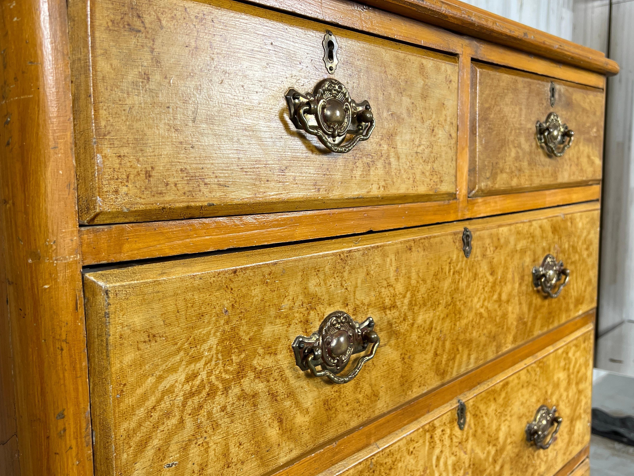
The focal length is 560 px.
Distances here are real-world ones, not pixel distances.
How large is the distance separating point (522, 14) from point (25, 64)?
6.02 feet

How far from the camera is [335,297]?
0.63 metres

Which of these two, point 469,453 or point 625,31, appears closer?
point 469,453

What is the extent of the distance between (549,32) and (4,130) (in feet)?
6.83

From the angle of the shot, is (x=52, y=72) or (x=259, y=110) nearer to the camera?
(x=52, y=72)

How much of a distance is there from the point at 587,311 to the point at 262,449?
2.98ft

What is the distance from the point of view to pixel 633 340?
2198 mm

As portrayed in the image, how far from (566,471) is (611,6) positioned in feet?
6.00

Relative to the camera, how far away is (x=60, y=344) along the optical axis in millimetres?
435

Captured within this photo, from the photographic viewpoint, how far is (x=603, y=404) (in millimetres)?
2296

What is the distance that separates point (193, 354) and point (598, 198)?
41.0 inches

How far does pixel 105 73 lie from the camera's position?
1.44ft

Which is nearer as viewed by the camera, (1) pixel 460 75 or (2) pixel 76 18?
(2) pixel 76 18

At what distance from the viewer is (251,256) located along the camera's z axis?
55 cm

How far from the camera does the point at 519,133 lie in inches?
35.8

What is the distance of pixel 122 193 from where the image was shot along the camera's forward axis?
46 cm

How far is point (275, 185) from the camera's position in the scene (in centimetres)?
56

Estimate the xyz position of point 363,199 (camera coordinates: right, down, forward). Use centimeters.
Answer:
(6, -4, 66)

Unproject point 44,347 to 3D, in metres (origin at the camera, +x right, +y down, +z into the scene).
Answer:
(-0.21, 0.08, 0.43)

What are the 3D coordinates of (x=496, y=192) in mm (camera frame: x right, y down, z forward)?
(283, -73, 881)

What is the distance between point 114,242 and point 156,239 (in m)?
0.04

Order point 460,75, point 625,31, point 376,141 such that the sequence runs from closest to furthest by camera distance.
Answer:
point 376,141 → point 460,75 → point 625,31

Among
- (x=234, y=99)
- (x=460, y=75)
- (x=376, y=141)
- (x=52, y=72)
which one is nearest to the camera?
(x=52, y=72)
